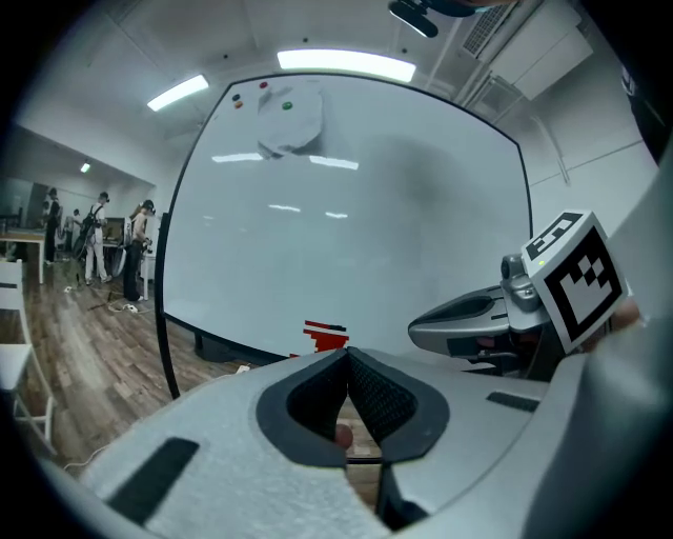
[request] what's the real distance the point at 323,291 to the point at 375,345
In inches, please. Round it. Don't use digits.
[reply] seven inches
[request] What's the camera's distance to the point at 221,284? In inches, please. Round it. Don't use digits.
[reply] fourteen inches
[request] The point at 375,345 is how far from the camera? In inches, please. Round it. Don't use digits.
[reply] fourteen inches
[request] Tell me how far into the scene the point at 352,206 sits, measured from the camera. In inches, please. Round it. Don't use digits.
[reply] fourteen inches
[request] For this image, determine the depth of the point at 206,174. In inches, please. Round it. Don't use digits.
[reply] thirteen inches
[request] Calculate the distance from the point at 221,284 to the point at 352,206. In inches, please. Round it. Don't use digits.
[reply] fifteen inches
